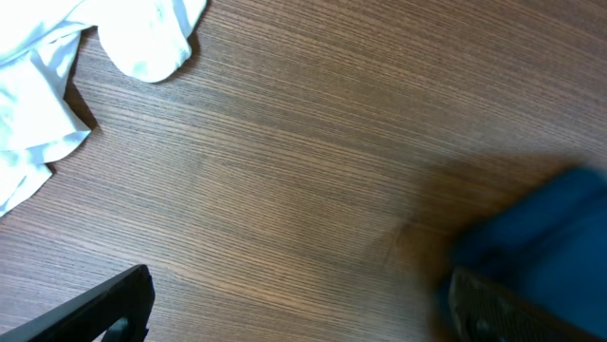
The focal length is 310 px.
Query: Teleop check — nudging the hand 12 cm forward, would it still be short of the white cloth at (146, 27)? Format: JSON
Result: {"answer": true}
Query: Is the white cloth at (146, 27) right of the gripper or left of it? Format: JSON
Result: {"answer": "left"}
